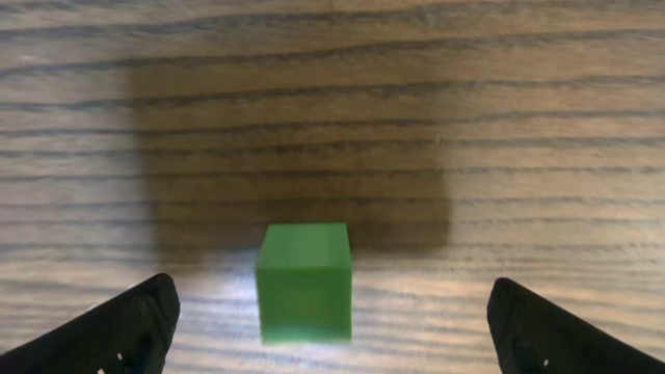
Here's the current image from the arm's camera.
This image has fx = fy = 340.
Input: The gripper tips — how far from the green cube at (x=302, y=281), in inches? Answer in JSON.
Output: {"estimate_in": 0.5}
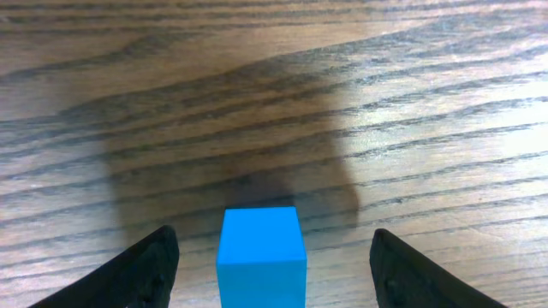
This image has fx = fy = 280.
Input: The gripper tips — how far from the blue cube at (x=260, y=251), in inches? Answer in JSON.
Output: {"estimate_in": 1.0}
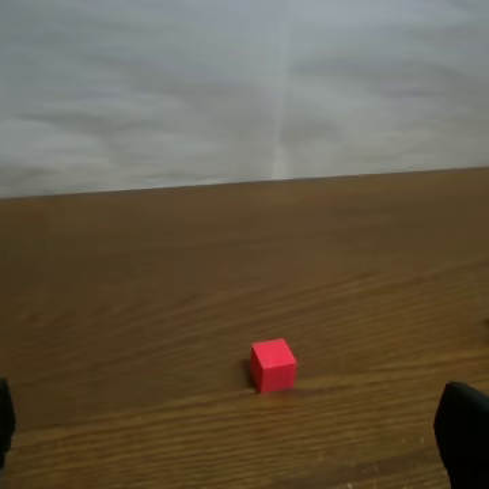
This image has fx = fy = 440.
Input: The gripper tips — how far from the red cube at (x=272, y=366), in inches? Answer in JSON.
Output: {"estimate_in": 8.7}
